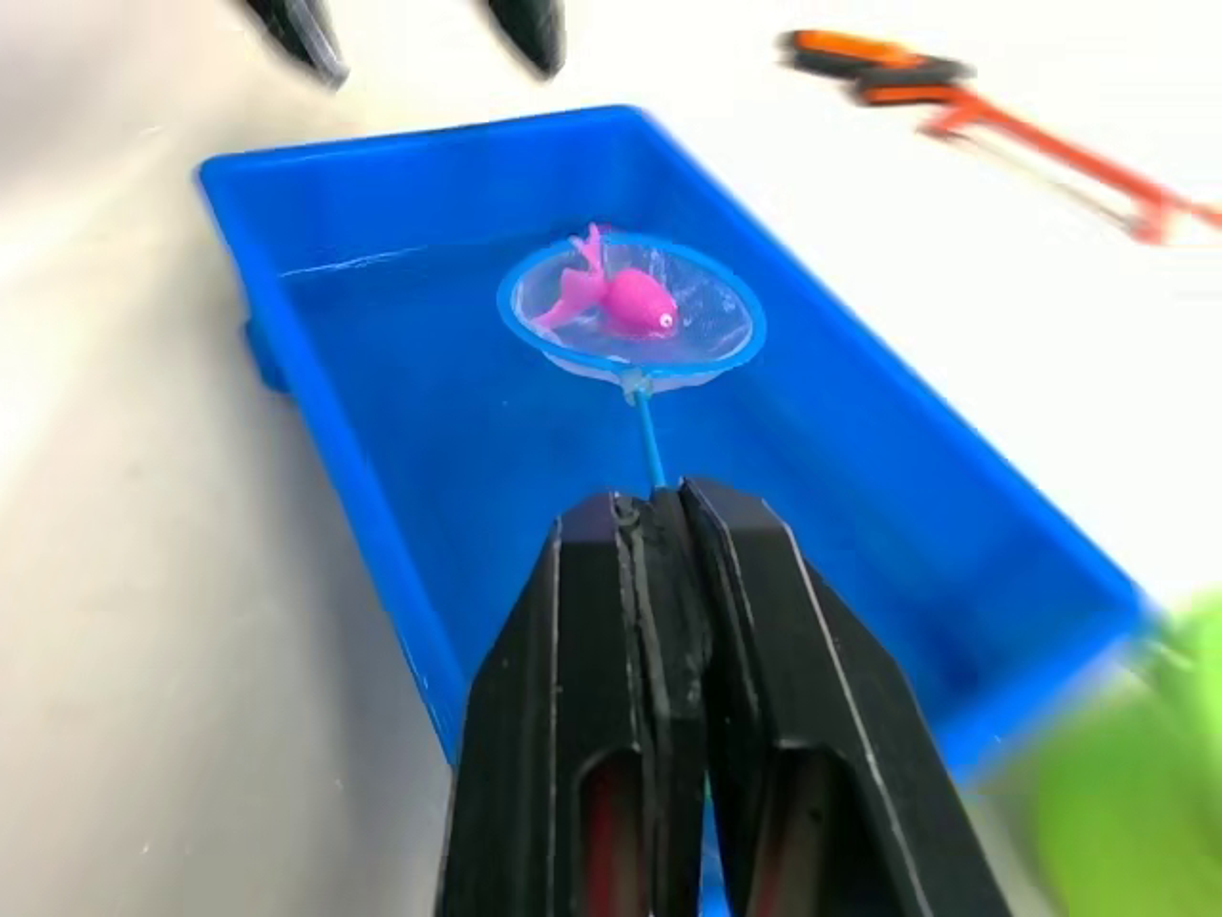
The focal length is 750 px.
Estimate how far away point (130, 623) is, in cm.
23.3
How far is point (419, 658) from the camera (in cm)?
16.9
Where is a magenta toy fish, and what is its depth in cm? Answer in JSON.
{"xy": [634, 304], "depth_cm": 21.9}
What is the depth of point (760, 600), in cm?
6.5
